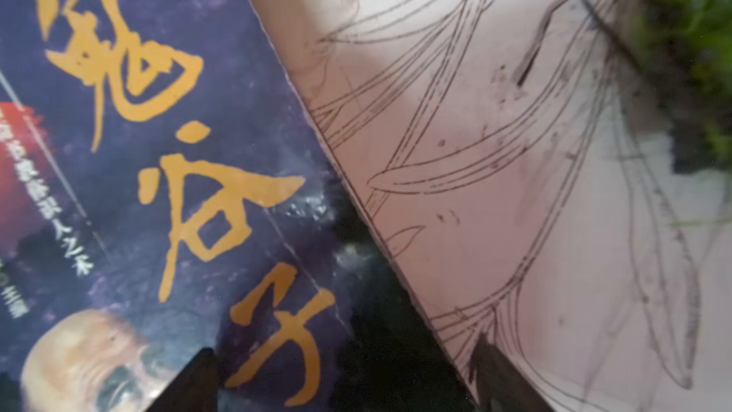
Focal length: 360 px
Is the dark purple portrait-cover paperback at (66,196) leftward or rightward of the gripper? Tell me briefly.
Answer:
Easy: left.
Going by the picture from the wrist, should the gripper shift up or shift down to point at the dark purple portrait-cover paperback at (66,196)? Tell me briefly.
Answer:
It's up.
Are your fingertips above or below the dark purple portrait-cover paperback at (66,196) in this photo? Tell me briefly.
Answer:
In the photo, the fingertips are below the dark purple portrait-cover paperback at (66,196).
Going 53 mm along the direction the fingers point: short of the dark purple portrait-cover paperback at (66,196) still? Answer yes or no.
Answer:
No
